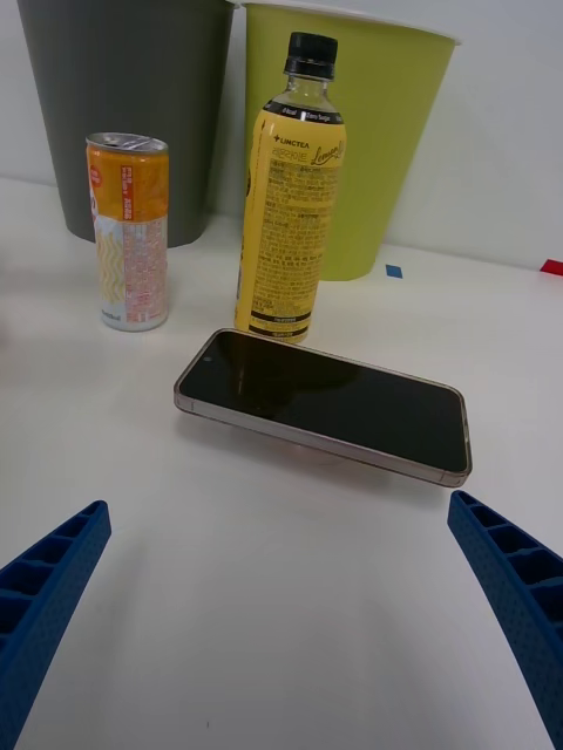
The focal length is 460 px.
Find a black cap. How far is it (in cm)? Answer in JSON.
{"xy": [311, 54], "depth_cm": 27.1}
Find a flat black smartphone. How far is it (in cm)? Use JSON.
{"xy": [324, 402], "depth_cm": 26.0}
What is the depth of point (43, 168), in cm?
60.9
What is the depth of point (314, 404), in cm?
25.7
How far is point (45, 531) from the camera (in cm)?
21.2
